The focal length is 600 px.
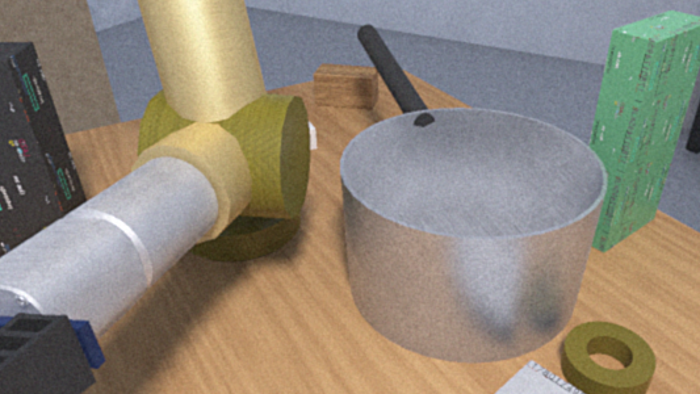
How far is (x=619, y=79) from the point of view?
46.1 centimetres

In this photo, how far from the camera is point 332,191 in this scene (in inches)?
25.26

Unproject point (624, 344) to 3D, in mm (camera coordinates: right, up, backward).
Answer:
(198, -107, -413)

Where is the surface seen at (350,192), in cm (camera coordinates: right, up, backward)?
(0.1, 0.3, -42.1)

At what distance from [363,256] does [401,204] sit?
5.62 inches

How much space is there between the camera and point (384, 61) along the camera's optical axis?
59.7 cm

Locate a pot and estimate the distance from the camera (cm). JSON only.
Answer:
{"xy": [470, 196], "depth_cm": 57.5}

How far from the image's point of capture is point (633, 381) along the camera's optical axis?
383 mm

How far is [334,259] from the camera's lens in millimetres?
542

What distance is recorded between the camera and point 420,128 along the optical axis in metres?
0.536

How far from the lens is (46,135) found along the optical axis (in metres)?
0.507

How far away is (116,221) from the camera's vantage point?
30.2 cm

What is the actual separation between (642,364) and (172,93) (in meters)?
0.366
